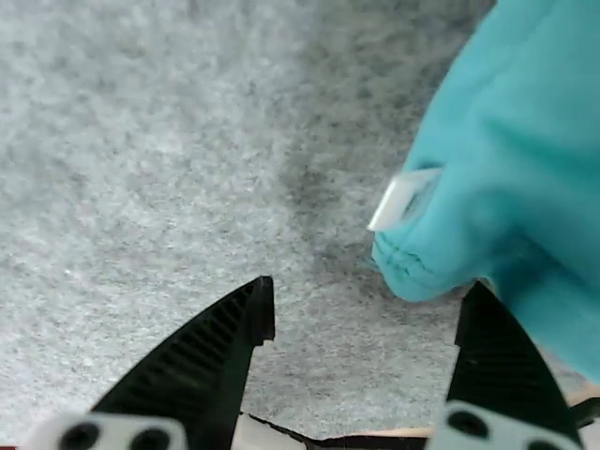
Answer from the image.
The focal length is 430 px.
- depth of the small white tag seen at (x=403, y=197)
Give it in mm. A rough figure will do. Spell it out.
- one hundred sixteen millimetres
- Give me the range from the camera to the spot at pixel (x=307, y=375). Give it in mm. A rough figure will do. Spell it out.
- one hundred ninety-two millimetres
- Which is at less depth: the spot at pixel (x=266, y=431) or the spot at pixel (x=161, y=134)?
- the spot at pixel (x=161, y=134)
- How far into the scene is the spot at pixel (x=411, y=109), counting from the camera? Give it in mm. A rough figure will do. Spell it out.
- one hundred one millimetres
- camera to the spot at pixel (x=433, y=70) distance pls
Give it in mm. A rough figure will do. Spell it out.
- ninety-five millimetres
